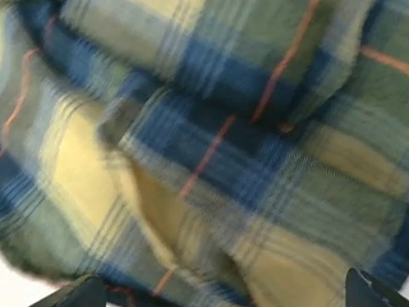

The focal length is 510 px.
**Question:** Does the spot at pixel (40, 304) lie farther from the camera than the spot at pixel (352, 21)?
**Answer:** Nope

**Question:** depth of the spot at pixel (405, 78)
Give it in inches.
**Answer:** 8.9 in

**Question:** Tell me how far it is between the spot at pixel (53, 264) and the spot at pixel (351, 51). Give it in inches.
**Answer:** 7.5 in

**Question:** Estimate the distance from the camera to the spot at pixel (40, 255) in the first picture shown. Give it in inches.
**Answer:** 11.2 in

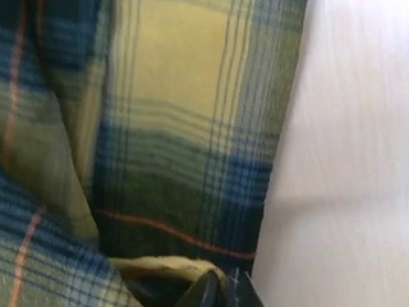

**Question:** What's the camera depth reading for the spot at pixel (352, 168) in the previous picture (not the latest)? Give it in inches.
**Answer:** 9.2 in

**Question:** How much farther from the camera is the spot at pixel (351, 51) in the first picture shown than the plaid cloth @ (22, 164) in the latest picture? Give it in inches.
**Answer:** 1.6 in

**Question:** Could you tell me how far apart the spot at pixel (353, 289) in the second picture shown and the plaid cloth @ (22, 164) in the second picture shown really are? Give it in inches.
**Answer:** 5.3 in

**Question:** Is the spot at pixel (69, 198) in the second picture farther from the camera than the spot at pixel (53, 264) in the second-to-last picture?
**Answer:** Nope

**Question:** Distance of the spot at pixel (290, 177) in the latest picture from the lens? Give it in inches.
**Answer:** 7.5 in

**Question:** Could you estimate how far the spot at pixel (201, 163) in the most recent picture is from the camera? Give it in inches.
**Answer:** 7.6 in

